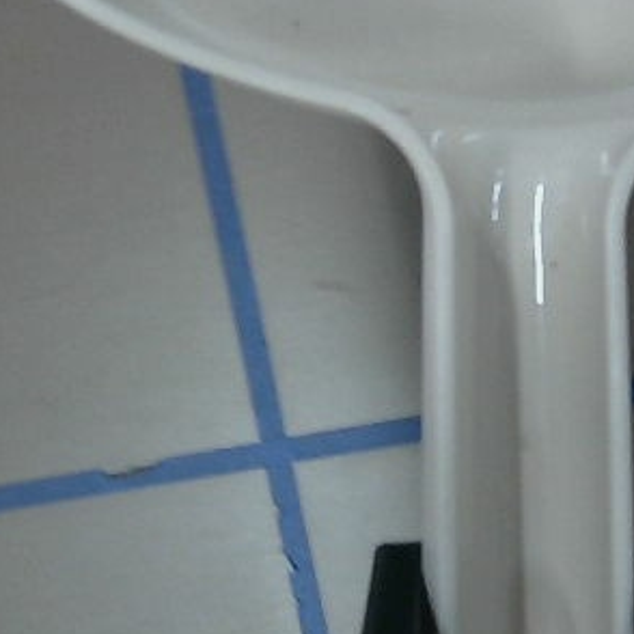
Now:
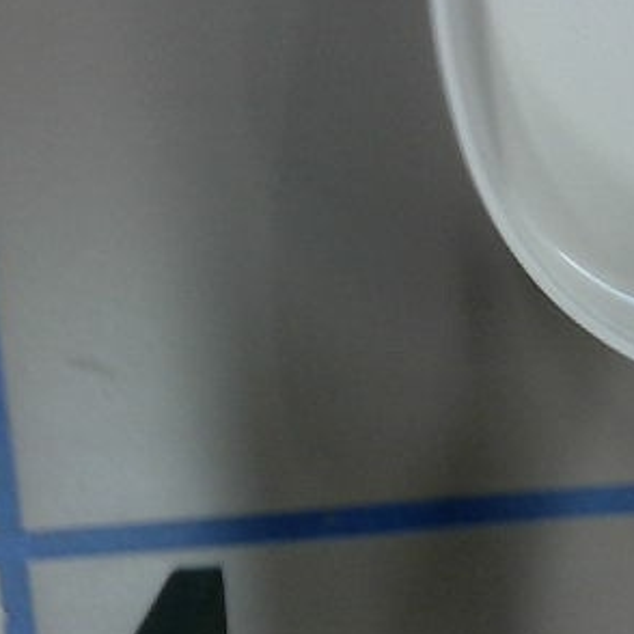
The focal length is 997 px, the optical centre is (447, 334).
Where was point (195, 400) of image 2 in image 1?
hidden
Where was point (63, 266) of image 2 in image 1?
[296, 196]
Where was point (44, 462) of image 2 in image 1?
[298, 374]
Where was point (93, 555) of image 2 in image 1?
[350, 452]
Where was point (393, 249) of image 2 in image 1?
hidden
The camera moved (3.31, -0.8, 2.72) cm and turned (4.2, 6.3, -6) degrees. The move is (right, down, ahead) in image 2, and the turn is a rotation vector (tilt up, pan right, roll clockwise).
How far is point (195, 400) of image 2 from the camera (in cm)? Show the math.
Match in image 1: hidden, so can't triangulate
Depth ≈ 30.5 cm
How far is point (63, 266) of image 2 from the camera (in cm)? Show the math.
Match in image 1: (296, 196)
Lens distortion: small
Corrected for the turn = (296, 196) rotated by (-4.2, -6.3, 6) degrees = (195, 247)
Disparity in x = 195 - 63 = 132 px
Pixels from centre = 195 - 447 = -252 px
Depth = (focal length × move right - pixels from centre × move ahead) / disparity = (997 × 3.31 - (-252) × 2.72) / 132 = (3300.07 - (-685.44)) / 132 = 3985.51 / 132 = 30.2 cm
